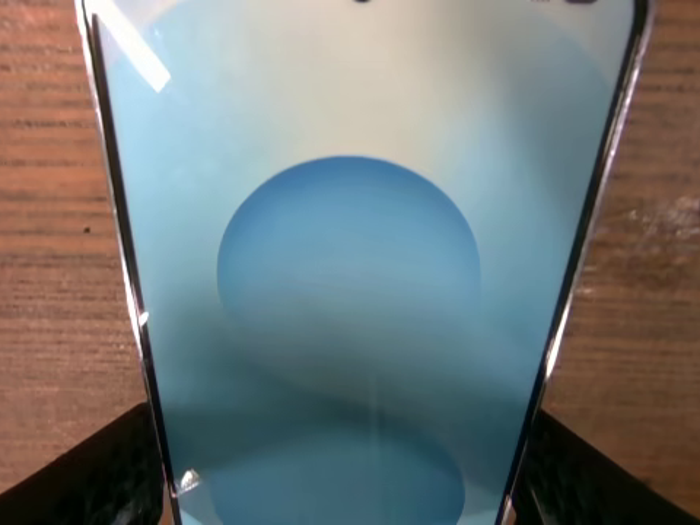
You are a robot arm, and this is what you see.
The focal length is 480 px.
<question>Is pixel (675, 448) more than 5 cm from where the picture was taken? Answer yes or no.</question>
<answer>Yes.</answer>
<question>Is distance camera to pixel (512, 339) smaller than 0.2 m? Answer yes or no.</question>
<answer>Yes.</answer>
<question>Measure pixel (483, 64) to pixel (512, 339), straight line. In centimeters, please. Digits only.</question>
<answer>4.4</answer>
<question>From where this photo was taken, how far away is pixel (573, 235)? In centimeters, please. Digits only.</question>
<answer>7.4</answer>
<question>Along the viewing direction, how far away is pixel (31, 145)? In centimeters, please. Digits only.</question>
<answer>7.3</answer>
